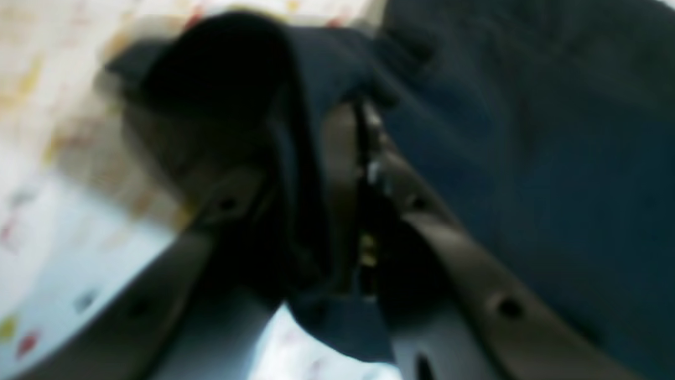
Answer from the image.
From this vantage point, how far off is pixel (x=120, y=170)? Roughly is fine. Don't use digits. nineteen centimetres
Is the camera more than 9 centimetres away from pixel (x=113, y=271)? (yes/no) yes
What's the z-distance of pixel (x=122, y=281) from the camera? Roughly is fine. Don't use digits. nineteen centimetres
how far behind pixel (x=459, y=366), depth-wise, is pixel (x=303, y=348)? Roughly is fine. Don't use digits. fifteen centimetres
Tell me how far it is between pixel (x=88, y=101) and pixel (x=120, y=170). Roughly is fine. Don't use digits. three centimetres
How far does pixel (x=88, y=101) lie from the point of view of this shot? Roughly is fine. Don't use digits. nineteen centimetres
